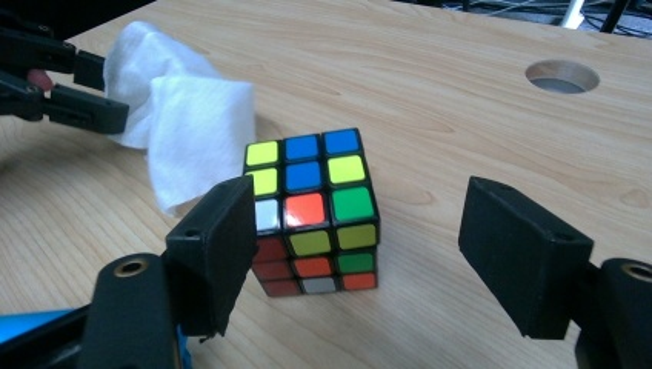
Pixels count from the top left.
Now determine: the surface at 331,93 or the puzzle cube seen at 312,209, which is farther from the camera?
That's the surface at 331,93.
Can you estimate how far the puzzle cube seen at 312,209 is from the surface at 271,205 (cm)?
I get 1.6 centimeters.
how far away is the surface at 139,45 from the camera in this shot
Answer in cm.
The depth is 22.4 centimeters.
